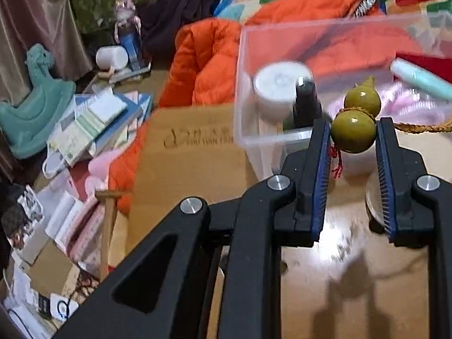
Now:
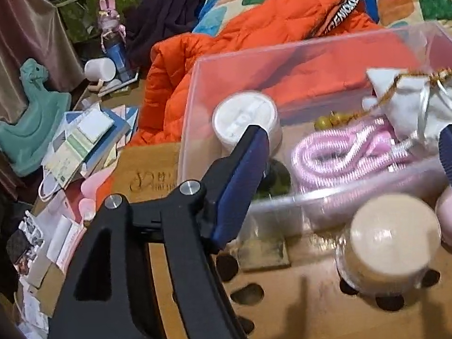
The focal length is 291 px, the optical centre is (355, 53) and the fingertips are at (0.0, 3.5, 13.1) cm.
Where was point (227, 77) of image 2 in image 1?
[268, 47]
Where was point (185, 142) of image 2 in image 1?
[234, 97]
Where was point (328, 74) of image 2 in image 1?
[353, 54]
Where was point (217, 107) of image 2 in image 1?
[258, 72]
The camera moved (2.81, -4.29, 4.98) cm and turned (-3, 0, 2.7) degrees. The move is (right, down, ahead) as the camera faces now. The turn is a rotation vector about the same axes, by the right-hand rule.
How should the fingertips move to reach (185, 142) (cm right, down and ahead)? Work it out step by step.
Match in image 1: (234, 97)
Lens distortion: too large to triangulate
Estimated depth ≈ 17.4 cm
Right of the camera ≈ -12.1 cm
Down from the camera ≈ 6.3 cm
From the fingertips = (right, down, depth) − fingertips = (-12.1, 6.3, 17.4) − (0.0, 3.5, 13.1) = (-12.1, 2.8, 4.3) cm
Is that point where the fingertips would close? no
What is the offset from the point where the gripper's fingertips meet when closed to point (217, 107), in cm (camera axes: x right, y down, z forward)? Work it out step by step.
Match in image 1: (258, 72)
Lens distortion: too large to triangulate
Estimated depth ≈ 25.7 cm
Right of the camera ≈ -13.4 cm
Down from the camera ≈ 5.2 cm
From the fingertips = (right, down, depth) − fingertips = (-13.4, 5.2, 25.7) − (0.0, 3.5, 13.1) = (-13.4, 1.7, 12.6) cm
Is that point where the fingertips would close? no
